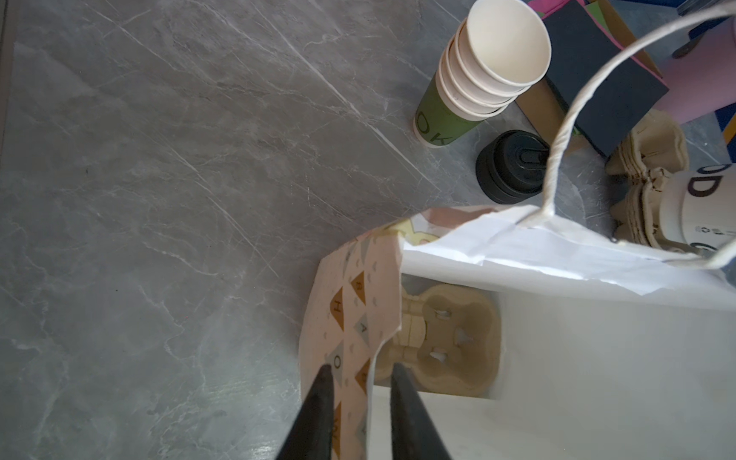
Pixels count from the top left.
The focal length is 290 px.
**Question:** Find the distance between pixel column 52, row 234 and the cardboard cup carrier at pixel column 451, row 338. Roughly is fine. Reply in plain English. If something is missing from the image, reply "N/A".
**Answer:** Straight-line distance, pixel column 52, row 234 to the cardboard cup carrier at pixel column 451, row 338: 0.45 m.

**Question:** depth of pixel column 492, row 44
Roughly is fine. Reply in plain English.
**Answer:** Along the camera's viewing axis, pixel column 492, row 44 is 0.27 m out.

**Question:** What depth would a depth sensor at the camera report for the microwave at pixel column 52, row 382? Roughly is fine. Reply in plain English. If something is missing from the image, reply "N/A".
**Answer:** N/A

